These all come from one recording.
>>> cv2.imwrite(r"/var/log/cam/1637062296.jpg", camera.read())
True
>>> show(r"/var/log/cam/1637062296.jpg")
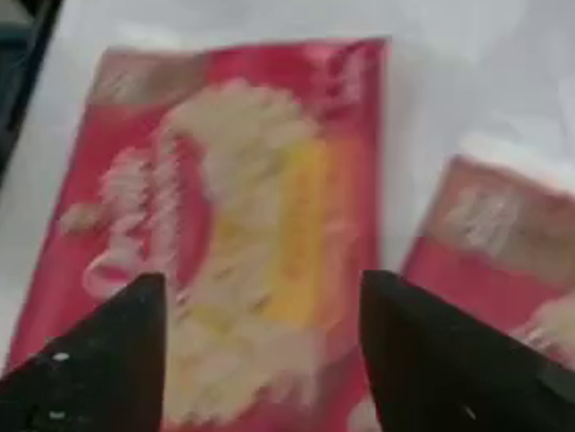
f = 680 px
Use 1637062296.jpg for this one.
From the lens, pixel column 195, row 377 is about 17.7 centimeters away.
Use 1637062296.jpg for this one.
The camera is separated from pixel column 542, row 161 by 21.0 centimeters.
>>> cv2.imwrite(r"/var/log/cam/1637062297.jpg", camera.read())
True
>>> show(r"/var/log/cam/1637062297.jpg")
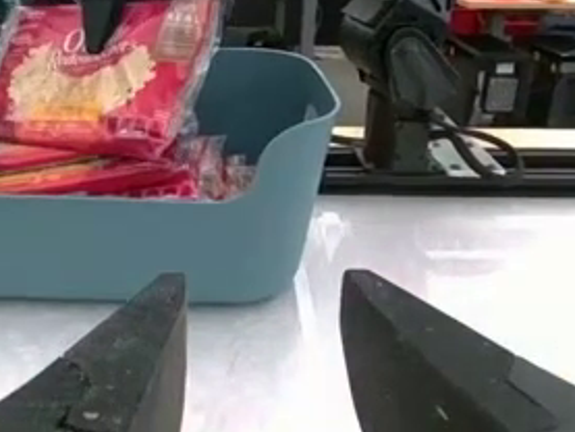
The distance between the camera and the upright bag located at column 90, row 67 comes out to 39.0 centimeters.
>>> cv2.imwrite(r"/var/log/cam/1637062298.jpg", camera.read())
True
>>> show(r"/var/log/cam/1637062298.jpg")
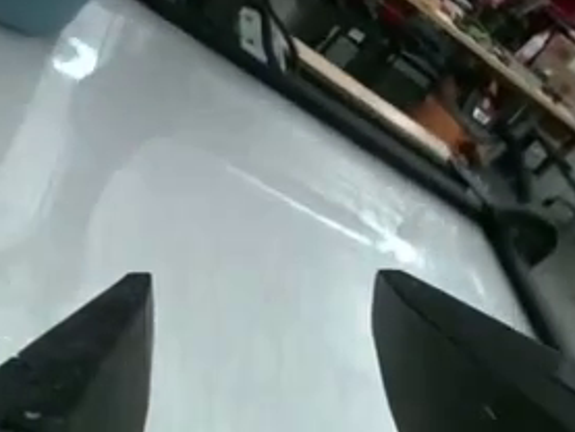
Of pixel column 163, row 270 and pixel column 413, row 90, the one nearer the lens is pixel column 163, row 270.
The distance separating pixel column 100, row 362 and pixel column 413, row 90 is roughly 297.1 centimeters.
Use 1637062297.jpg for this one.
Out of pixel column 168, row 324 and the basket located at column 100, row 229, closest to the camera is pixel column 168, row 324.
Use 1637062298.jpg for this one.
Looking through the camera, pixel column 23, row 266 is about 26.7 centimeters away.
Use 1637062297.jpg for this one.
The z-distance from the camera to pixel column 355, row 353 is 10.0 centimeters.
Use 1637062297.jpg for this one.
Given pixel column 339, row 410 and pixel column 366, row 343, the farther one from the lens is pixel column 339, row 410.
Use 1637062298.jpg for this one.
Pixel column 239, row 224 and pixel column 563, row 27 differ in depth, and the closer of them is pixel column 239, row 224.
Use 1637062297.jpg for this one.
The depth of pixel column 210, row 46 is 39.1 centimeters.
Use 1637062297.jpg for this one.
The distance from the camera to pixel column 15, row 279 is 36.3 centimeters.
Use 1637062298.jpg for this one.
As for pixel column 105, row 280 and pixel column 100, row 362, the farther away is pixel column 105, row 280.
